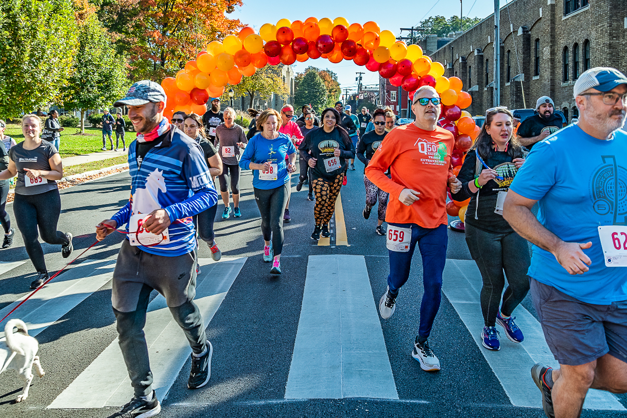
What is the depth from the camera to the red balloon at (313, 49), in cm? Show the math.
Edge pixels: (309, 42), (317, 58)
Real size across the view ≈ 30.0 cm
Apparent size = √((317 - 309)² + (58 - 42)²) = 18 px
Focal length ≈ 500 px
Distance = focal length × real size / apparent size = 500 × 30.0 / 18 = 833.3 cm
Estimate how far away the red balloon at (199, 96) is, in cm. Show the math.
Edge pixels: (190, 95), (208, 95)
Real size across the view ≈ 31.9 cm
Apparent size = 208 - 190 = 18 px
Distance = focal length × real size / apparent size = 500 × 31.9 / 18 = 886.1 cm
